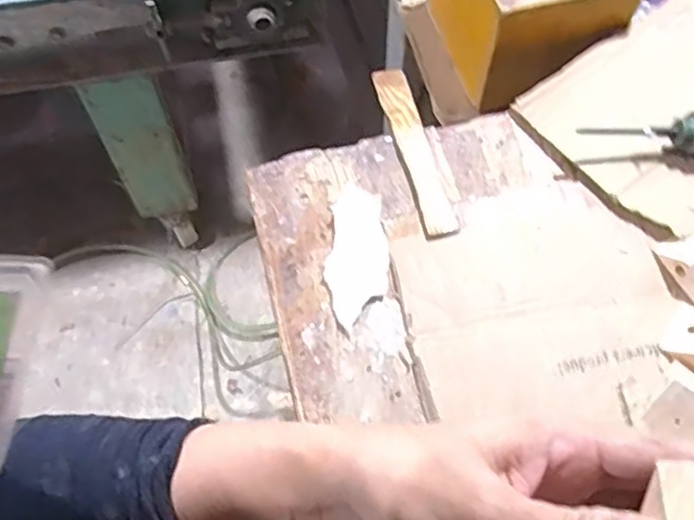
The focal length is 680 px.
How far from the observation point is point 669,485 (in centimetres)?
21.8

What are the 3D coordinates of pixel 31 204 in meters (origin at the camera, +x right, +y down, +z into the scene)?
(-0.640, -0.112, 1.423)

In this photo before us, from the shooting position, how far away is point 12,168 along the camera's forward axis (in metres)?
1.530

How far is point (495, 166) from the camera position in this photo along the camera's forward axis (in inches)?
27.47

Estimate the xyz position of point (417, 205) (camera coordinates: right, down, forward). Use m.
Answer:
(0.071, -0.054, 0.680)

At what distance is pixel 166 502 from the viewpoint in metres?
0.294

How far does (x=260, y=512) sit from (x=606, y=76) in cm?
63.5

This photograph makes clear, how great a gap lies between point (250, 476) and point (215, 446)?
0.024 m

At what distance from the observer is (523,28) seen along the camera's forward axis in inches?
28.65

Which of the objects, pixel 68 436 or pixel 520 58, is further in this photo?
pixel 520 58

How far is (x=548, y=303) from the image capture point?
2.067ft

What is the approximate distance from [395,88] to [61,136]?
1.073 meters

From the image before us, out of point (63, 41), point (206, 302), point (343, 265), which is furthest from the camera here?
point (206, 302)

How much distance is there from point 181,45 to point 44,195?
542 millimetres

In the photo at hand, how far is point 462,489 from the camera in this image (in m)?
0.235

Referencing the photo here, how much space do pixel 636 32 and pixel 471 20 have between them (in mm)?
190

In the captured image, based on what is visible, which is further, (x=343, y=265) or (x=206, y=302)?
(x=206, y=302)

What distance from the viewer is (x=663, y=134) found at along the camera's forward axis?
67.4 cm

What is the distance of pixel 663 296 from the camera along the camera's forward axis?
2.039 ft

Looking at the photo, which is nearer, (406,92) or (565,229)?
(565,229)

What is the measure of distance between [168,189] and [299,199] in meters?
0.754

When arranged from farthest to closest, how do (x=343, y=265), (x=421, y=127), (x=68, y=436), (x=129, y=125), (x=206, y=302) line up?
(x=206, y=302), (x=129, y=125), (x=421, y=127), (x=343, y=265), (x=68, y=436)

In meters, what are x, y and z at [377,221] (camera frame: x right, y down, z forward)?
(0.031, -0.038, 0.672)
